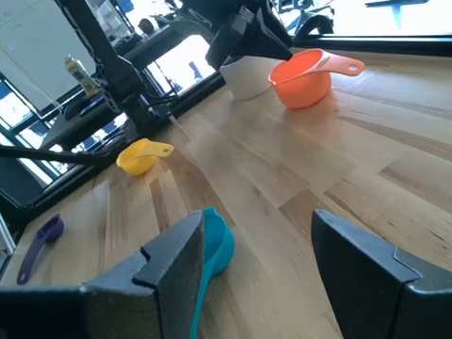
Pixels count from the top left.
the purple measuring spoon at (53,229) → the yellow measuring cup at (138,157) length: 20 centimetres.
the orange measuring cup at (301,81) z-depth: 41 centimetres.
